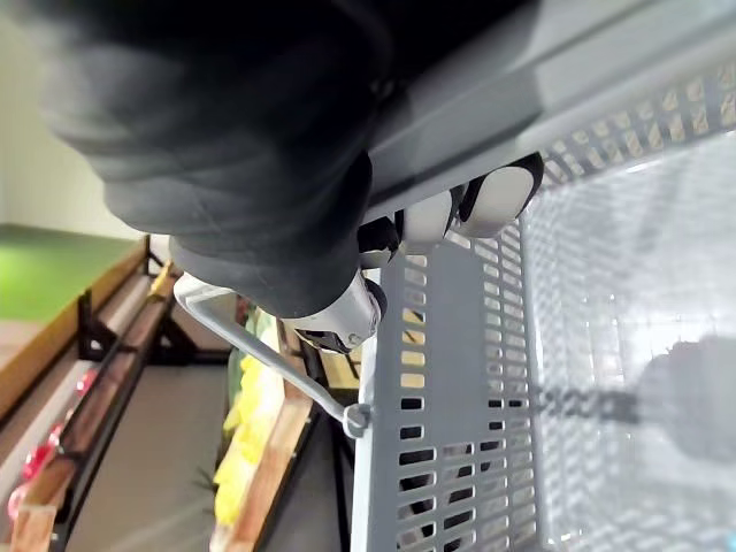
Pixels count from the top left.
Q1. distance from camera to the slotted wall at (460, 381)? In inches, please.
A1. 10.1 inches.

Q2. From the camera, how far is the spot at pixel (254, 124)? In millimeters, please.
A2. 45 millimeters.

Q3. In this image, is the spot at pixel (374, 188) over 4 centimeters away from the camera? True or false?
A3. True.

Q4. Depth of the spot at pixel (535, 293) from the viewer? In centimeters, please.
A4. 32.2 centimeters.

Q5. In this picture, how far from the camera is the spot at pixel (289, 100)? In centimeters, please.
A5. 4.6 centimeters.

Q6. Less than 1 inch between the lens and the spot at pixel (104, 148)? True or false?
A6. False.

